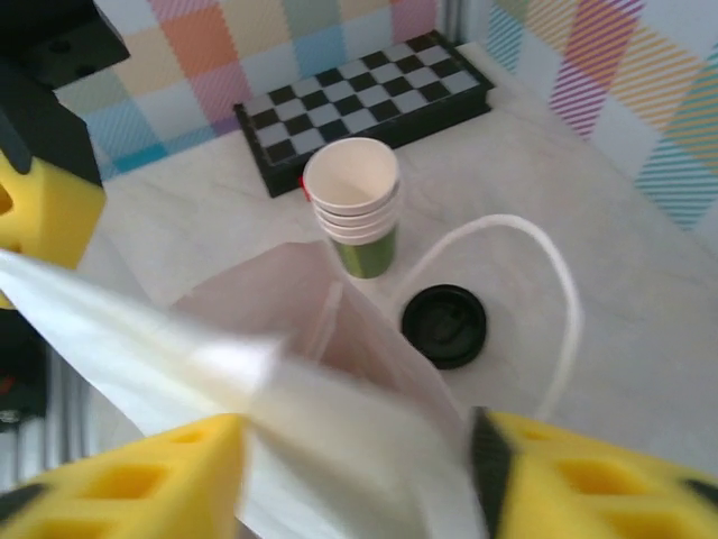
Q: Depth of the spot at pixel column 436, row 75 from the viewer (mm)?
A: The camera is 655mm from the spot at pixel column 436, row 75.
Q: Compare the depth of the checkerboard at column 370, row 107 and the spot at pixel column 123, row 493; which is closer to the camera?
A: It's the spot at pixel column 123, row 493.
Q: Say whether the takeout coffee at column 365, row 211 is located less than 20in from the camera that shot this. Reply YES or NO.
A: YES.
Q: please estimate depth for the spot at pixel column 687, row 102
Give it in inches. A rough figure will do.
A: Roughly 18in.
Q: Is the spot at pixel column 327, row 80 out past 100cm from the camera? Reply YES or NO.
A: NO.
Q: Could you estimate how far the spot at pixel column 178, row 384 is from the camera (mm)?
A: Maybe 103mm.
